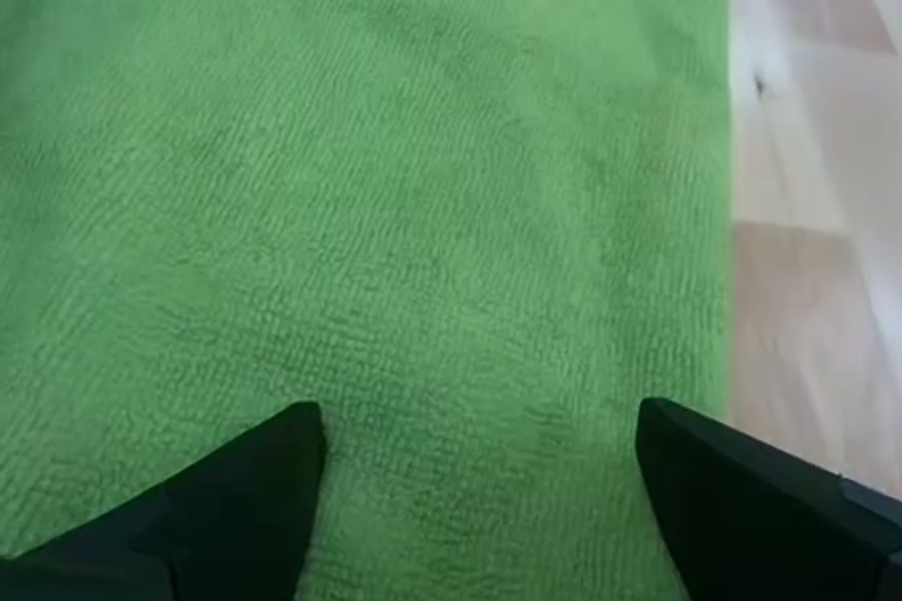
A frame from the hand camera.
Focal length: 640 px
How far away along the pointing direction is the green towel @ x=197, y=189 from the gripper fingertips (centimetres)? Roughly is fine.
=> 3 centimetres.
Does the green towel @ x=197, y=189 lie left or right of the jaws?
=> Left, judging by the image.
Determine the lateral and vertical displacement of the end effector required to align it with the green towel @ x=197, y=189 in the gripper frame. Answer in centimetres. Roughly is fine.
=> You'd move 5 centimetres left and 4 centimetres up.
